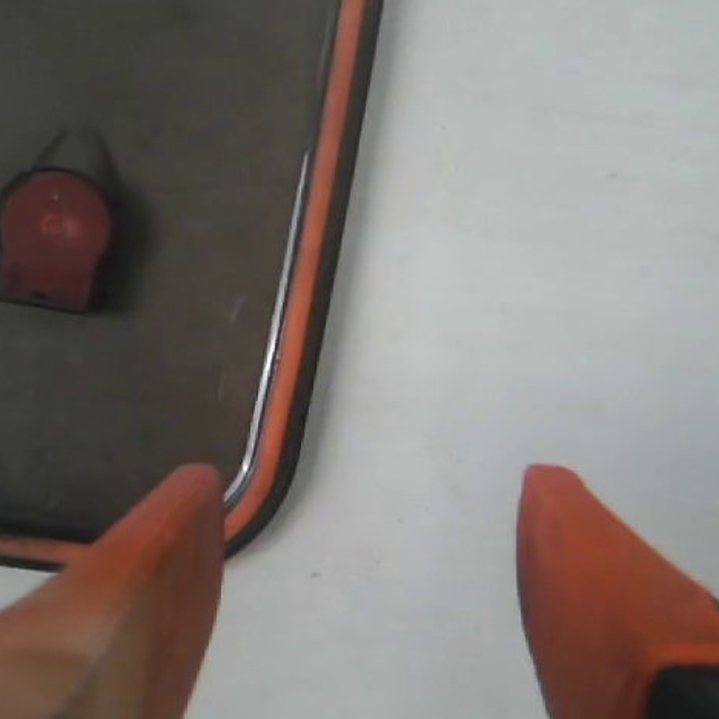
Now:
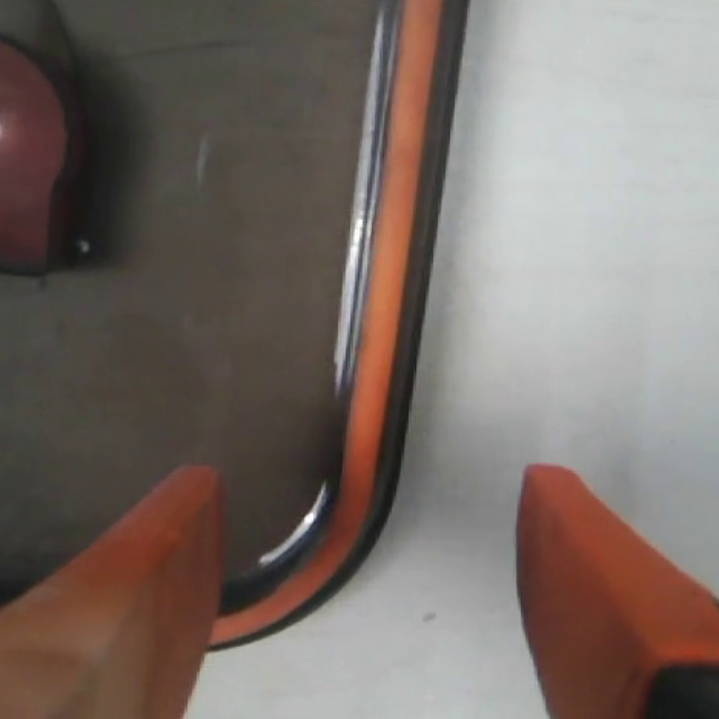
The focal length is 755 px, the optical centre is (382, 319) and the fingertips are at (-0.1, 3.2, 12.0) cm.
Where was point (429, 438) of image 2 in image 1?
[322, 440]
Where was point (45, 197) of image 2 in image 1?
[91, 267]
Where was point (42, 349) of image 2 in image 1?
[73, 362]
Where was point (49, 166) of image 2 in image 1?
[96, 249]
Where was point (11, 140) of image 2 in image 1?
[76, 233]
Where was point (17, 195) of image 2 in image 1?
[75, 265]
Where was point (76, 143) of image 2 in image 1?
[112, 238]
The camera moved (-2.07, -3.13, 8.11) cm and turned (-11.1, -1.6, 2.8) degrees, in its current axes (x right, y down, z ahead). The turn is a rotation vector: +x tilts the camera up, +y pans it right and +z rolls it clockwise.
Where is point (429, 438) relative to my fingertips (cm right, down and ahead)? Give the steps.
Match in image 1: (322, 440)
Lens distortion: small
With the camera's turn undone = (322, 440) rotated by (11.1, 1.6, -2.8) degrees = (346, 295)
Disparity in y = 295 - 438 = -143 px
Pixels from centre = 295 - 319 = -24 px
Depth = (focal length · move down - pixels from centre · move ahead) / disparity = (755 · (-3.13) - (-24) · 8.11) / (-143) = (-2363.15 - (-194.64)) / (-143) = -2168.51 / (-143) = 15.2 cm
Right of the camera = (x - centre x) · depth / focal length = (429 - 382) · 15.2 / 755 = 0.9 cm
Down from the camera = (y - centre y) · depth / focal length = (438 - 319) · 15.2 / 755 = 2.4 cm
Offset = (right, down, depth) - fingertips = (0.9, 2.4, 15.2) - (-0.1, 3.2, 12.0) = (1.0, -0.8, 3.2) cm
Between the fingers? no
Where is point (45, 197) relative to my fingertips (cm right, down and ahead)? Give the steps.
Match in image 1: (91, 267)
Lens distortion: small
With the camera's turn undone = (91, 267) rotated by (11.1, 1.6, -2.8) degrees = (101, 132)
Disparity in y = 132 - 197 = -65 px
Pixels from centre = 132 - 319 = -187 px
Depth = (focal length · move down - pixels from centre · move ahead) / disparity = (755 · (-3.13) - (-187) · 8.11) / (-65) = (-2363.15 - (-1516.57)) / (-65) = -846.58 / (-65) = 13.0 cm
Right of the camera = (x - centre x) · depth / focal length = (45 - 382) · 13.0 / 755 = -5.8 cm
Down from the camera = (y - centre y) · depth / focal length = (197 - 319) · 13.0 / 755 = -2.1 cm
Offset = (right, down, depth) - fingertips = (-5.8, -2.1, 13.0) - (-0.1, 3.2, 12.0) = (-5.7, -5.3, 1.0) cm
Between the fingers? no
